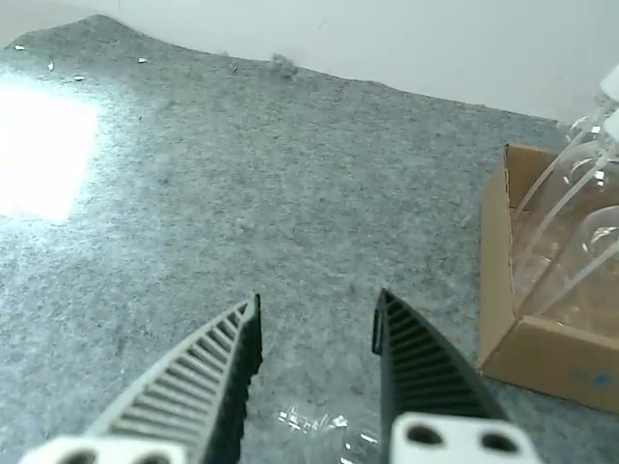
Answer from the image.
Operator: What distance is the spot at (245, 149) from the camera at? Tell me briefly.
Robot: The spot at (245, 149) is at a depth of 12.4 inches.
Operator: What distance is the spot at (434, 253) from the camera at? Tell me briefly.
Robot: The spot at (434, 253) is at a depth of 10.1 inches.
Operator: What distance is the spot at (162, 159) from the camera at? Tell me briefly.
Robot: The spot at (162, 159) is at a depth of 12.0 inches.
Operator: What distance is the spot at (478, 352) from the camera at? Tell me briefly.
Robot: The spot at (478, 352) is at a depth of 8.6 inches.
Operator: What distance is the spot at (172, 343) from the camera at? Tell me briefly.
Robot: The spot at (172, 343) is at a depth of 8.6 inches.
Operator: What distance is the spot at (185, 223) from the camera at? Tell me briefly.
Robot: The spot at (185, 223) is at a depth of 10.5 inches.
